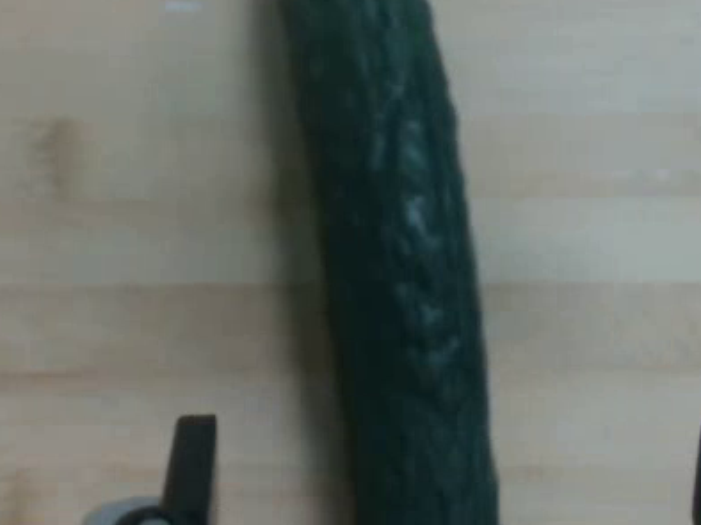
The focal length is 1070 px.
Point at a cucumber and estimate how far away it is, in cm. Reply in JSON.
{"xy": [372, 95], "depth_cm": 25.9}
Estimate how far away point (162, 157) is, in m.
0.295
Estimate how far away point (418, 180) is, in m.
0.255
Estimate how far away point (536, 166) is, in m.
0.294
